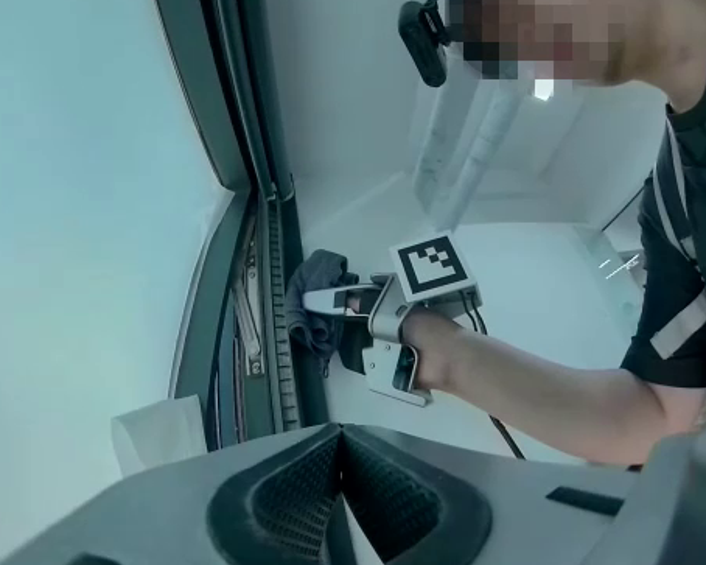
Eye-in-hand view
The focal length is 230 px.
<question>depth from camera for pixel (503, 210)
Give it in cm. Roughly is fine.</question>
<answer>192 cm</answer>
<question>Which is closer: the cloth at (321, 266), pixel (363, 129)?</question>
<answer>The cloth at (321, 266)</answer>
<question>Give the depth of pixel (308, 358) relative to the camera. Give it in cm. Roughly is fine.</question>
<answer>30 cm</answer>
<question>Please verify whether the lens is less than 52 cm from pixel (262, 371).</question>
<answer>Yes</answer>
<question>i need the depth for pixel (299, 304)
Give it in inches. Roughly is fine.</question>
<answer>11 in</answer>
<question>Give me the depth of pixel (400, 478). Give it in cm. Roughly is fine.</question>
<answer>6 cm</answer>
